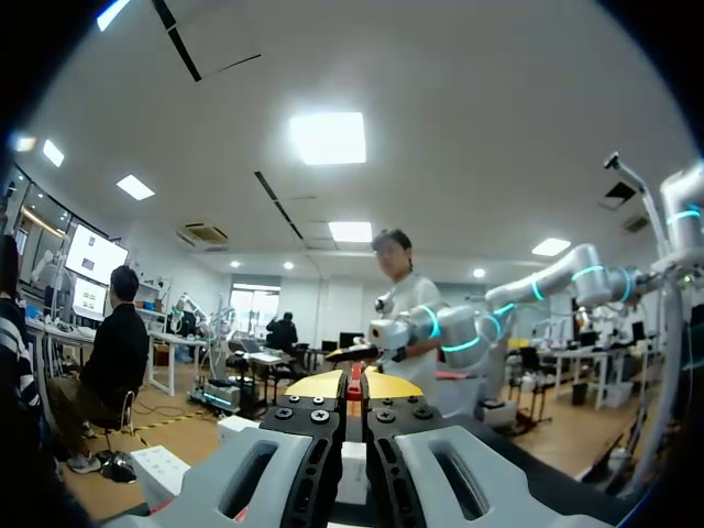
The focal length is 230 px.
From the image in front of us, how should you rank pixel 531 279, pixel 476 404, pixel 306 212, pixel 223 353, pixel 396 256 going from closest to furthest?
pixel 531 279
pixel 396 256
pixel 476 404
pixel 223 353
pixel 306 212

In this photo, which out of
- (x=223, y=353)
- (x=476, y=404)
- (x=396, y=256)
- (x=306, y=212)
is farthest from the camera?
(x=306, y=212)

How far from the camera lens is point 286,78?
1.171 m

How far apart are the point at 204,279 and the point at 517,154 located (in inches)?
245.21

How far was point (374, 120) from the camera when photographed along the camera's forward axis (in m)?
1.586

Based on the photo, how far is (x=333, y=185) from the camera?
2.447 m

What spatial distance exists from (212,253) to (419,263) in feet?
13.792

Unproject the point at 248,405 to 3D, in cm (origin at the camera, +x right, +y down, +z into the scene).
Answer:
(-128.1, 157.0, 219.7)

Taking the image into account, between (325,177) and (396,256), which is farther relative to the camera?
(325,177)

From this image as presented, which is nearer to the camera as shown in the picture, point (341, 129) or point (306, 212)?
point (341, 129)

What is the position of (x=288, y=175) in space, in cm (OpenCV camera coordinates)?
(-73.1, -103.1, 226.9)

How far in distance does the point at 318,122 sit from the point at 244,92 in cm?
66.5

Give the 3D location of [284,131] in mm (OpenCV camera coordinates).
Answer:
(-630, -1216, 1685)

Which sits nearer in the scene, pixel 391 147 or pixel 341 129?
pixel 341 129

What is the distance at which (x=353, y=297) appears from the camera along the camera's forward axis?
493.9 centimetres

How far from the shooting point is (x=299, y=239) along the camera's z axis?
3791 mm

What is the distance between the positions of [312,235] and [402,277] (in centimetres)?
282.1

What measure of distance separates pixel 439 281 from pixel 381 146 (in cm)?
380.4

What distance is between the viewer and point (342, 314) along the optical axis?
4.835 meters

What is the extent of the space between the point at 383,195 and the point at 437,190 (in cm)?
62.3

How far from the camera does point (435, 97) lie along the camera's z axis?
1.297 meters

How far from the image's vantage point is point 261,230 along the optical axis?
3501 millimetres

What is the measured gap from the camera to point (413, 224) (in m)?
3.185
